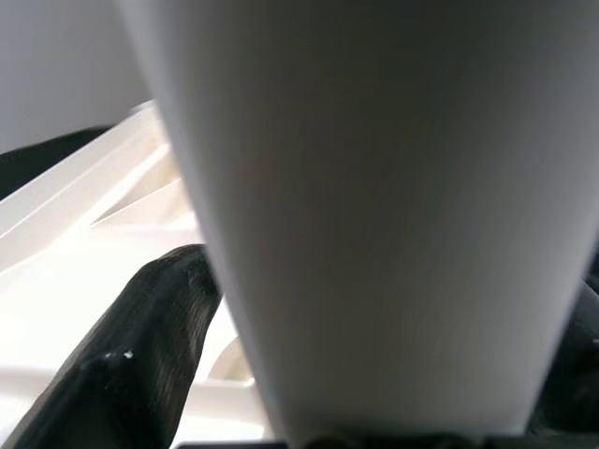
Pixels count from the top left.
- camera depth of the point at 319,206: 1.9 inches
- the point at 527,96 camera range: 1.6 inches
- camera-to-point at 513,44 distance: 1.5 inches
